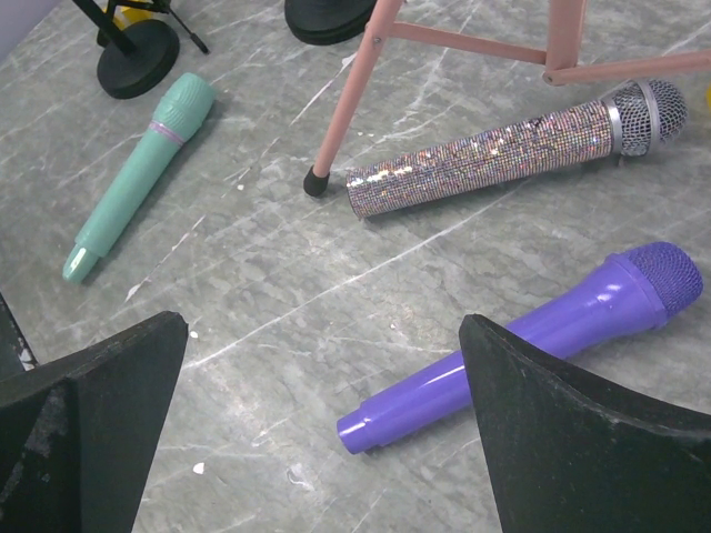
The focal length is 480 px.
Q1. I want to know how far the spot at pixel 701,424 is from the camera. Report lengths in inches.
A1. ~2.7 inches

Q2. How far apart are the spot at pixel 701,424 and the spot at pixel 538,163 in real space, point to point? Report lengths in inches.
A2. ~11.7 inches

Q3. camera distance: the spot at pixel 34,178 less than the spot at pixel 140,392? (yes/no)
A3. No

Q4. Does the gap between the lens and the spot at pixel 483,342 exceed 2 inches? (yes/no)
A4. Yes

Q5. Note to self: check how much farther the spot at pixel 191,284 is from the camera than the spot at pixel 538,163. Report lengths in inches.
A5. ~3.4 inches

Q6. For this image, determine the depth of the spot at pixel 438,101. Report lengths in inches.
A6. ~16.5 inches

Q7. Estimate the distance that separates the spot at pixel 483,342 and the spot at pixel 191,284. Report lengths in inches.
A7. ~13.7 inches

